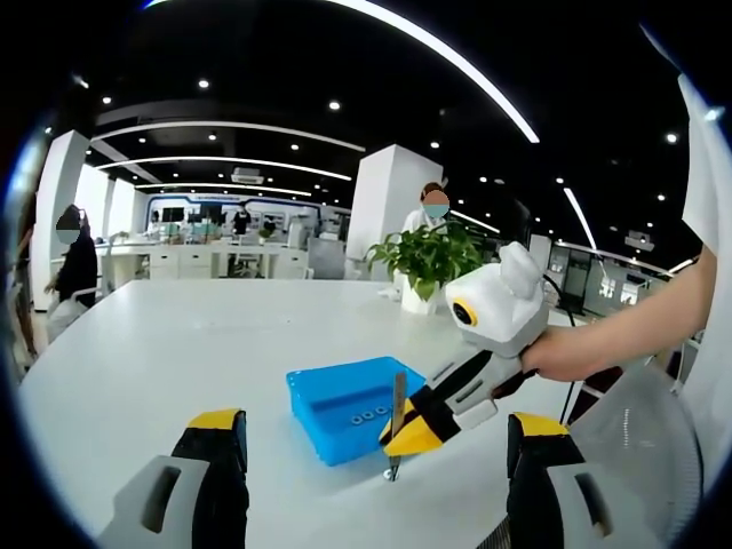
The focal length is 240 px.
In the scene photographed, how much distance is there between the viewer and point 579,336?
0.152 meters

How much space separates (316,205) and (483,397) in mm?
5096

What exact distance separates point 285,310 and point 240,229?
4.519 metres

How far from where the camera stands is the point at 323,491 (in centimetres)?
17.0

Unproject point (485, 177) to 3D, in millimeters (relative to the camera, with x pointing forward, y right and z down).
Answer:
(3347, 1760, -1983)

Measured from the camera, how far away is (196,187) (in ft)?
11.958

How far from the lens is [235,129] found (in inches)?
99.20

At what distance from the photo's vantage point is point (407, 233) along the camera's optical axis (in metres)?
0.789

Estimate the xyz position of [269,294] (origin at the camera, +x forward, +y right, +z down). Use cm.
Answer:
(80.0, -39.1, -1.2)

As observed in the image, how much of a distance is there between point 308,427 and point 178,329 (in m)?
0.415

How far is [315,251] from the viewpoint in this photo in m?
2.656

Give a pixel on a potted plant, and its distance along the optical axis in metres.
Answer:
(429, 256), 0.717 metres

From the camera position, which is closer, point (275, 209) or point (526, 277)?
point (526, 277)

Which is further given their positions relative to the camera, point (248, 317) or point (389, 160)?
point (389, 160)

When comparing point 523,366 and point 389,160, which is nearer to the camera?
point 523,366

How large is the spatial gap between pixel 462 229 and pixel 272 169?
4.773m

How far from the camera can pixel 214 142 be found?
8.988 feet

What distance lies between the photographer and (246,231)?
13.902 feet
